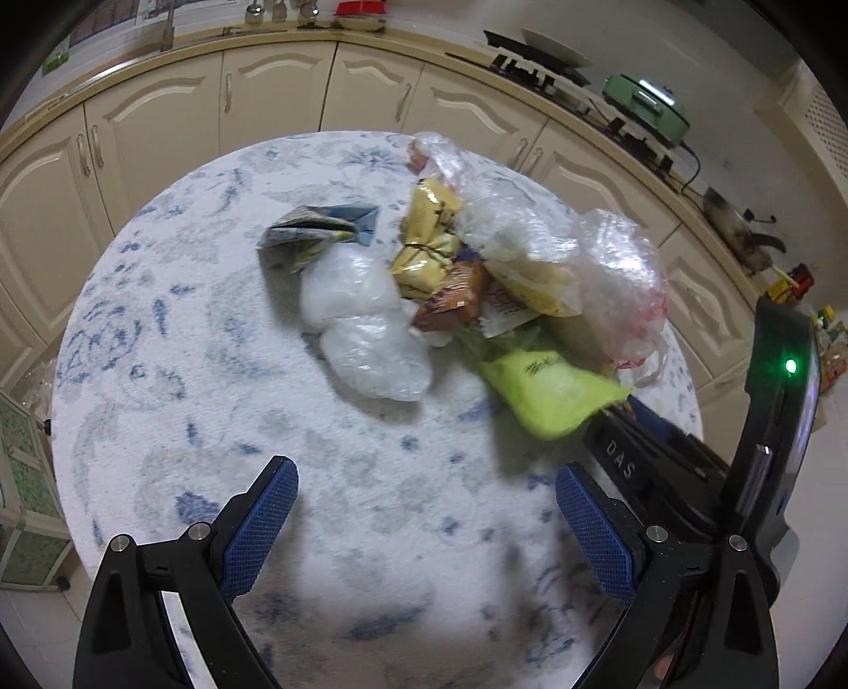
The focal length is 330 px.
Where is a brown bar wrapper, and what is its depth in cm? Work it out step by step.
Pixel: (455, 307)
Edge pixels: (440, 287), (478, 317)
Size in pixels = √((478 − 440)² + (317 − 287)²) = 48 px
Actual size ≈ 2.3 cm
Depth = focal length × actual size ÷ size in pixels = 330 × 2.3 ÷ 48 = 15.8 cm
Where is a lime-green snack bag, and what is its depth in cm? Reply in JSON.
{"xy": [551, 396], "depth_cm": 14.9}
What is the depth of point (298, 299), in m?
0.182
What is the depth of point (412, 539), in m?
0.138
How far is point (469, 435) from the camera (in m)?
0.172
